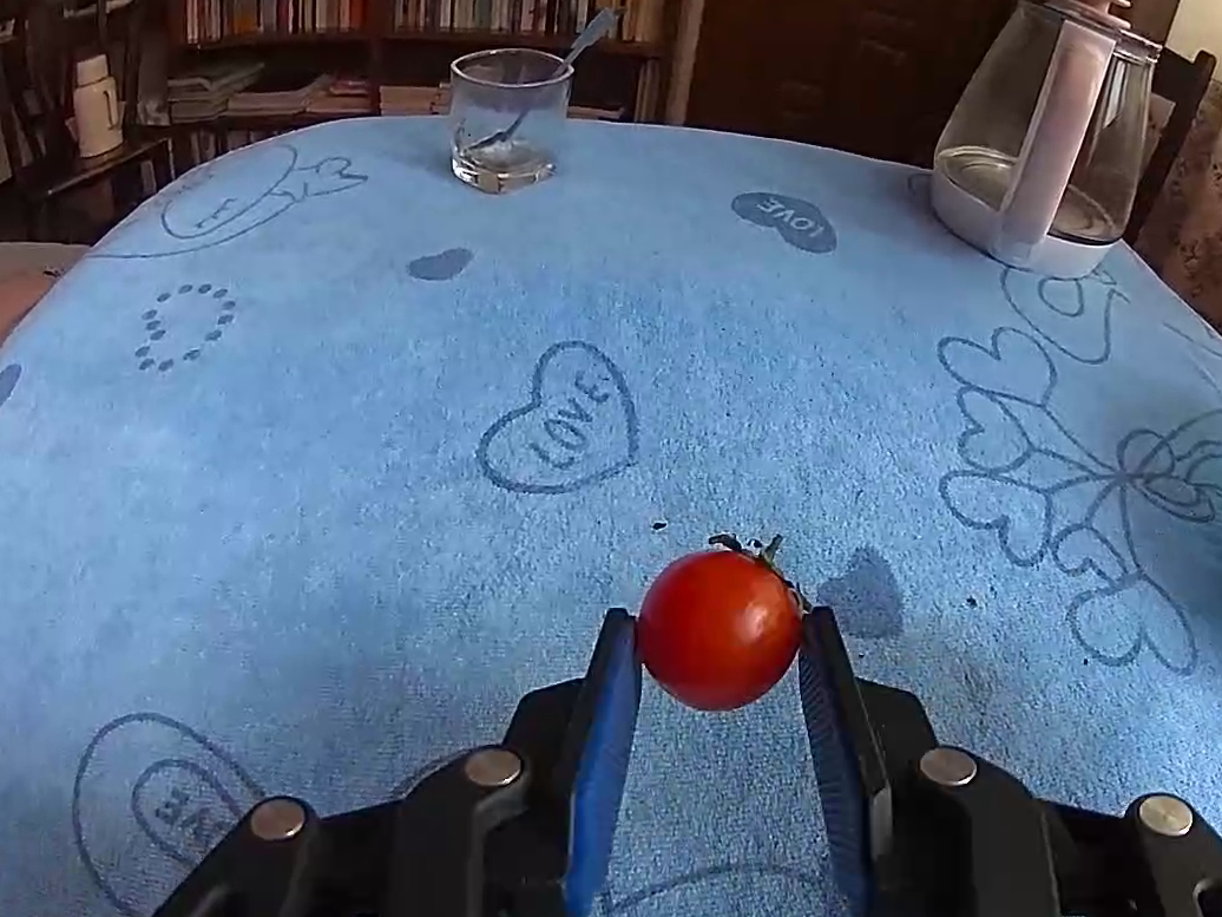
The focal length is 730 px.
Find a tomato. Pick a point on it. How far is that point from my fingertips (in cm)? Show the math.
Where the fingertips would meet: at (718, 632), depth ≈ 13.1 cm
Tomato: at (716, 631), depth ≈ 10.9 cm
Ahead = object depth - fingertip depth = 10.9 - 13.1 = -2.2 cm
Right of the fingertips ≈ 0.0 cm
Down from the fingertips ≈ -0.6 cm
Straight-line distance = √(ahead² + right² + down²) = √((-2.2)² + 0.0² + (-0.6)²) = 2.3 cm
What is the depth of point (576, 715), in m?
0.09
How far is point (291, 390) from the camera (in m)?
0.25
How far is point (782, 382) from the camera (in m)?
0.31
